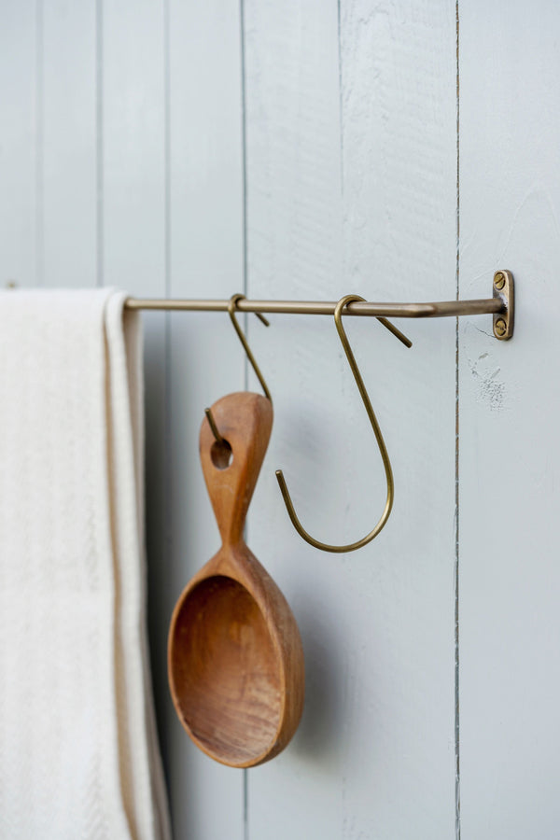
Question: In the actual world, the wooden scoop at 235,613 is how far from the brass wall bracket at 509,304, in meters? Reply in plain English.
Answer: The segment joining the wooden scoop at 235,613 and the brass wall bracket at 509,304 has a length of 0.206 m.

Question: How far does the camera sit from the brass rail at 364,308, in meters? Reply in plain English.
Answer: The brass rail at 364,308 sits 0.568 m from the camera.

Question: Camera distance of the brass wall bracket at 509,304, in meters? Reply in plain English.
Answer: The depth of the brass wall bracket at 509,304 is 0.569 m.

